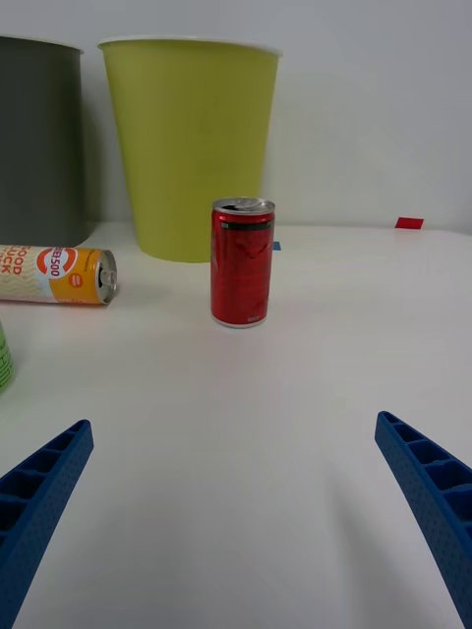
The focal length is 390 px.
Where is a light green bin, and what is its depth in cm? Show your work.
Position in the image: (191, 143)
Endpoints: (189, 39), (189, 261)
Apparent span = 261 - 39 = 222 px
Actual span: about 22.9 cm
Depth = focal length * actual span / apparent span = 390 * 22.9 / 222 = 40.2 cm
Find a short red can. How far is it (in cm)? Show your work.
Position in the image: (241, 261)
Endpoints: (240, 325), (243, 198)
Apparent span = sqrt((243 - 240)^2 + (325 - 198)^2) = 127 px
Actual span: about 11.1 cm
Depth = focal length * actual span / apparent span = 390 * 11.1 / 127 = 34.1 cm
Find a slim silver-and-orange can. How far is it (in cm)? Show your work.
Position in the image: (55, 274)
Endpoints: (57, 302), (59, 247)
Apparent span = sqrt((59 - 57)^2 + (302 - 247)^2) = 55 px
Actual span: about 5.2 cm
Depth = focal length * actual span / apparent span = 390 * 5.2 / 55 = 36.9 cm
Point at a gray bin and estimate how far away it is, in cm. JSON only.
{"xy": [39, 138], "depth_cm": 43.2}
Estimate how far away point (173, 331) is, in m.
0.341
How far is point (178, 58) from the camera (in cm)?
36.2
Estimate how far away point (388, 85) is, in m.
0.542
